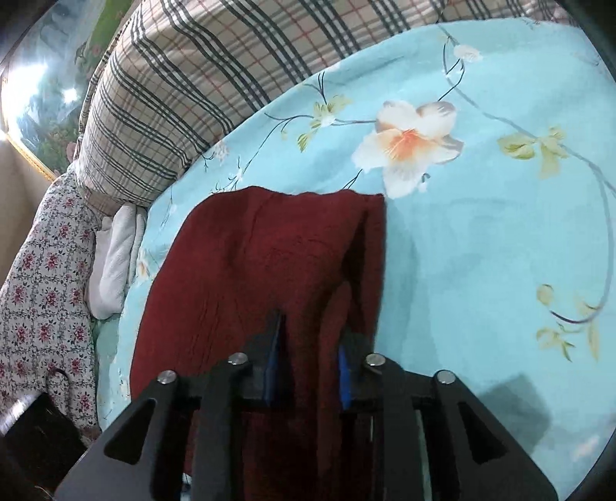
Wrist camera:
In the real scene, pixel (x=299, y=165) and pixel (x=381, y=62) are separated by 16.4 centimeters, point to point.
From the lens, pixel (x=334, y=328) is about 11.0 centimeters away.
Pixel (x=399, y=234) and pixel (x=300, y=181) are 13.0 centimeters apart.
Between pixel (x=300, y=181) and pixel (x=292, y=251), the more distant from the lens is pixel (x=300, y=181).
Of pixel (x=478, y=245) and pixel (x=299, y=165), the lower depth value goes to pixel (x=478, y=245).
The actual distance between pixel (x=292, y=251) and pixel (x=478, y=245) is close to 10.9 centimeters.
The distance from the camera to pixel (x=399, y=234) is 14.4 centimeters.
